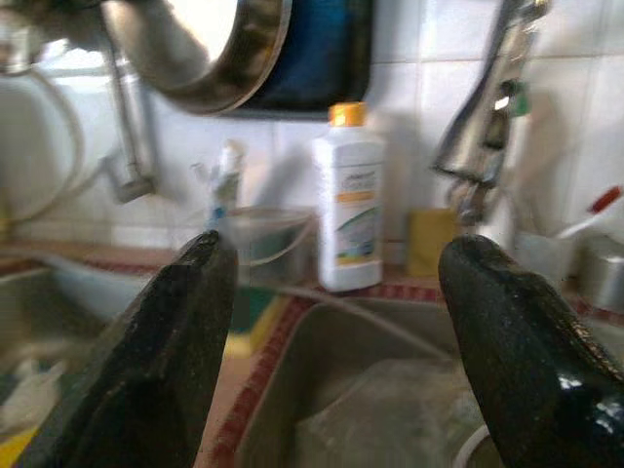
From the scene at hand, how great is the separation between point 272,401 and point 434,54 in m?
0.43

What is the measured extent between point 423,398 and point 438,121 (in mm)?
334

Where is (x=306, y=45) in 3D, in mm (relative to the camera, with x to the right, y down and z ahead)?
(-7, -211, 451)

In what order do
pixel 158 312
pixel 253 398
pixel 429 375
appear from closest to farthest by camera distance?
1. pixel 158 312
2. pixel 253 398
3. pixel 429 375

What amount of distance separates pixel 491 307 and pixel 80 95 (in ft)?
2.26

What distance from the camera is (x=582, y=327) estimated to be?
64 mm

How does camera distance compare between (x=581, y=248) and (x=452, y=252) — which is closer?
(x=452, y=252)

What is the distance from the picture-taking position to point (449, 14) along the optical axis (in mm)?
454

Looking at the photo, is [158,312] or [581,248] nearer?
[158,312]

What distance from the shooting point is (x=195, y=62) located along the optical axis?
1.516ft

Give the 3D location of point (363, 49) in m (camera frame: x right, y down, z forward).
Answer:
(0.059, -0.209, 0.457)

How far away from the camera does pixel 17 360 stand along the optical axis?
1.982 ft

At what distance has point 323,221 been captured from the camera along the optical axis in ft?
1.58

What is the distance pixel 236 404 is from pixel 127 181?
0.38 meters

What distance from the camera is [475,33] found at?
0.46m

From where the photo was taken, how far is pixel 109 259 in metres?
0.62

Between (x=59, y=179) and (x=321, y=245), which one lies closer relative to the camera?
(x=321, y=245)

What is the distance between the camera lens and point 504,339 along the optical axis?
71 mm

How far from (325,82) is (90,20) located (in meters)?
0.35

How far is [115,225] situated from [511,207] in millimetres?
604

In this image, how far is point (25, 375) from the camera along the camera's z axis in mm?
492

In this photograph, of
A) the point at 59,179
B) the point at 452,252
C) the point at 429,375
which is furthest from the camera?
the point at 59,179

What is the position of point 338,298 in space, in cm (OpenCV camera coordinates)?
(3.3, 8.8, 49.4)
